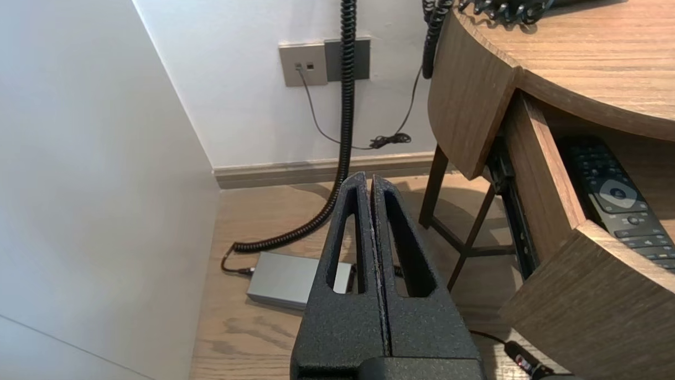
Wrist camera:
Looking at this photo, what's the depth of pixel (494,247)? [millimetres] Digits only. 774
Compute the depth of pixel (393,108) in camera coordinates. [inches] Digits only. 30.6
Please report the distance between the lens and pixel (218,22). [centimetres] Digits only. 60.4
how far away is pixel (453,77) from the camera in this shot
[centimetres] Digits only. 36.5
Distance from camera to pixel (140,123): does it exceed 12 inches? Yes.
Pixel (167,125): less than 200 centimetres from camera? Yes.
